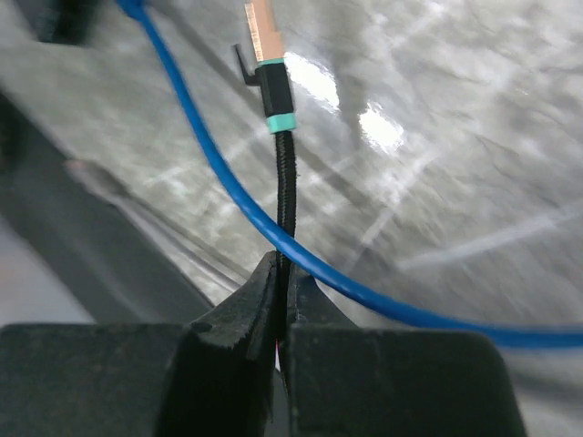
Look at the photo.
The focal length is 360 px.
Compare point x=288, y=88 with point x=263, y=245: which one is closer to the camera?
point x=288, y=88
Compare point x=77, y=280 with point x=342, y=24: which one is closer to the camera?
point x=342, y=24
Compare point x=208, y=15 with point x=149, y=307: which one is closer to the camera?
point x=208, y=15
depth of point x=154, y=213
21.9 centimeters
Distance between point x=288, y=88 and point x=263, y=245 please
9.1 centimeters
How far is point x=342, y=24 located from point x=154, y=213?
15.3 centimeters
